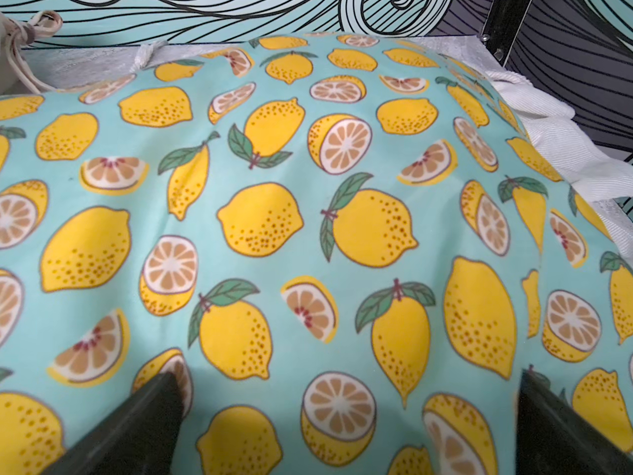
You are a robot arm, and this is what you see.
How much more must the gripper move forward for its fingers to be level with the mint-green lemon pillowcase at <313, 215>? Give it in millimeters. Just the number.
31
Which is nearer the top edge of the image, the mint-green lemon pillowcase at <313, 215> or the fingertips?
the mint-green lemon pillowcase at <313, 215>
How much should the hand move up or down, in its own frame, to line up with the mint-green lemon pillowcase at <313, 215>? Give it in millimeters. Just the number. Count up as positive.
37
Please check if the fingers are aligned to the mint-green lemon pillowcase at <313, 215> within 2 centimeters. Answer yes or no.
no
